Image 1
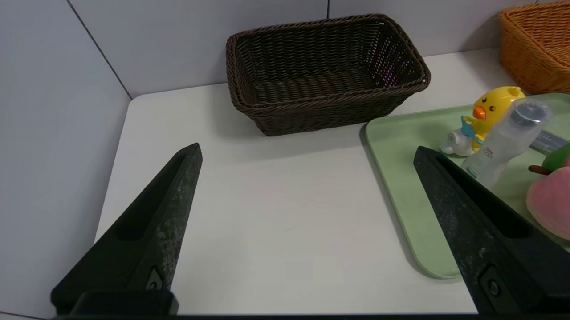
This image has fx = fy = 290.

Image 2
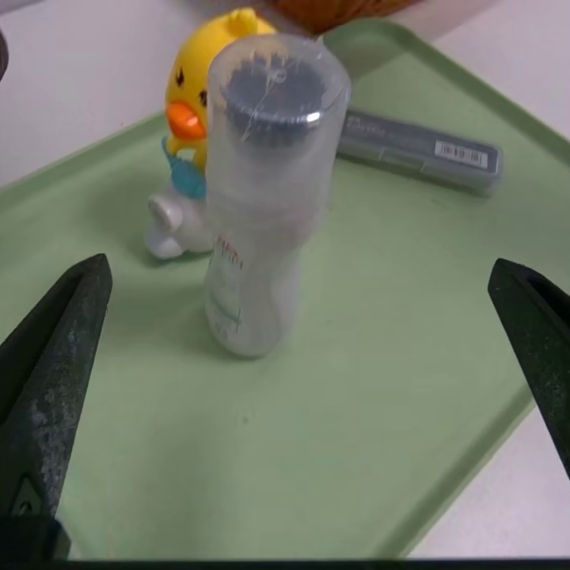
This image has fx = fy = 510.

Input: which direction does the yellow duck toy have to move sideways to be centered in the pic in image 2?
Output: right
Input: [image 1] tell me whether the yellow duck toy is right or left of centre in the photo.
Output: right
